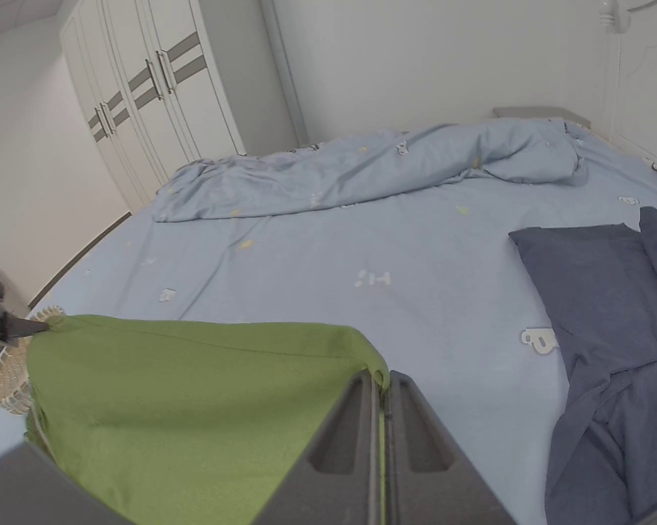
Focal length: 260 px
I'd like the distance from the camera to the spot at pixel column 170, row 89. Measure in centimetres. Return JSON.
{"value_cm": 108.4}

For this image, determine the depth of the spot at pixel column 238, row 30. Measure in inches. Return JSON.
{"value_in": 39.0}

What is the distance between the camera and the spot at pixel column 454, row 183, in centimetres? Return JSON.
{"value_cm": 50.3}

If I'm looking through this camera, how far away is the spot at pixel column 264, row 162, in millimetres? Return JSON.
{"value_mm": 881}

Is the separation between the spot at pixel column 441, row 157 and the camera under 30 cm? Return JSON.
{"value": false}

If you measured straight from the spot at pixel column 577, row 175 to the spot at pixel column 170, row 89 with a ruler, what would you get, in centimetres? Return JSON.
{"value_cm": 169.8}

